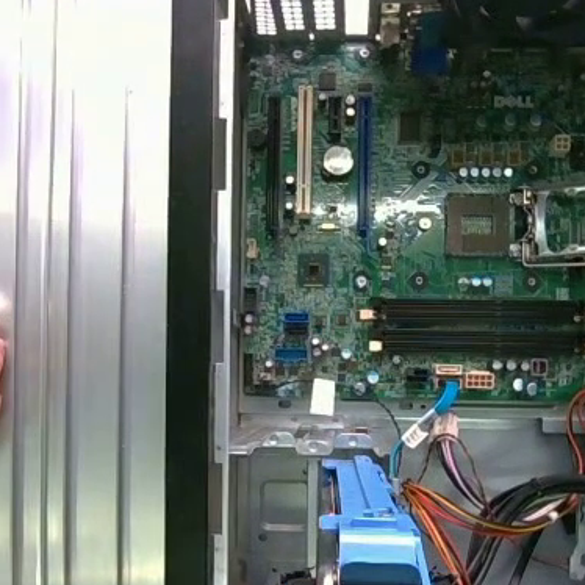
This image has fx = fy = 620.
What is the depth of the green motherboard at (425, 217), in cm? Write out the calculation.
Actual size ~ 22.1 cm
Edges: (421, 400), (429, 72)
Size in the image = sqrt((429 - 421)**2 + (400 - 72)**2) = 328 px
Depth = focal length * actual size / size in the image = 620 * 22.1 / 328 = 41.8 cm
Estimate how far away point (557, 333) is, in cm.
40.6
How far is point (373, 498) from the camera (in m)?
0.185
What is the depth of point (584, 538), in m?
0.370
